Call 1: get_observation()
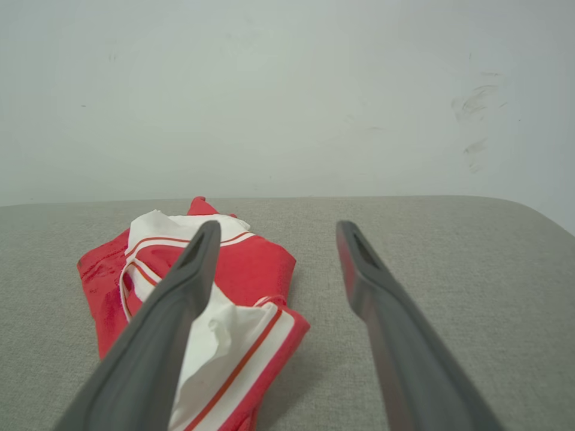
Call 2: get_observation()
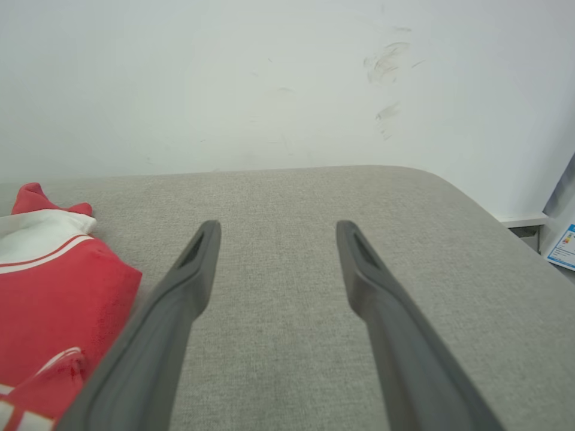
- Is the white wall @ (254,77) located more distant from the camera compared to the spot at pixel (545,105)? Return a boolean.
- false
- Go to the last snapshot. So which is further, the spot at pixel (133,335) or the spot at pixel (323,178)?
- It's the spot at pixel (323,178).
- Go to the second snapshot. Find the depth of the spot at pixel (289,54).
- That's 50.3 cm.
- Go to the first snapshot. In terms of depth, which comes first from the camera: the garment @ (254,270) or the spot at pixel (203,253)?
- The spot at pixel (203,253), by the look of it.
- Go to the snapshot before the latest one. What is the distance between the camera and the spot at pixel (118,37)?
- The camera is 57.6 cm from the spot at pixel (118,37).
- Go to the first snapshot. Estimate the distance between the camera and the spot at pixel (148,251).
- I'd estimate 26.7 cm.
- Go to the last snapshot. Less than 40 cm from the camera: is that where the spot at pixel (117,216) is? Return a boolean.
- true
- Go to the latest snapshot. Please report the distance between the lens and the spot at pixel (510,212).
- About 78.9 cm.
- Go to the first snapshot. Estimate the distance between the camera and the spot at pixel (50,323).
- 26.0 cm from the camera.
